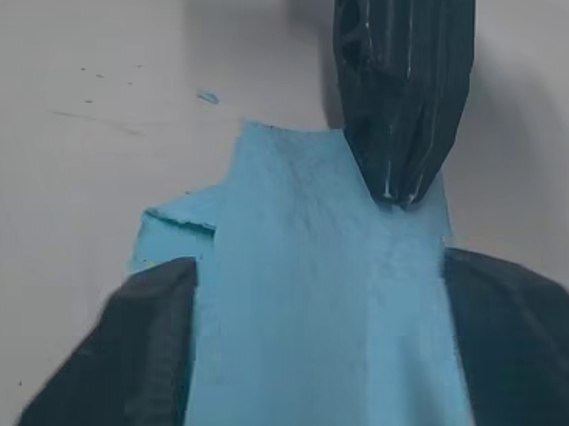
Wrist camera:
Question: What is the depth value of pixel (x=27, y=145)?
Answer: around 14.2cm

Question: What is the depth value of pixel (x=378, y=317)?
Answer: around 13.3cm

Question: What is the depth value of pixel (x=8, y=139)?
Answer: around 14.1cm

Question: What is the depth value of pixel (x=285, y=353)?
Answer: around 12.3cm

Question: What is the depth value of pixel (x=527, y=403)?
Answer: around 7.4cm

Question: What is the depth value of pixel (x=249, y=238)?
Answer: around 13.6cm

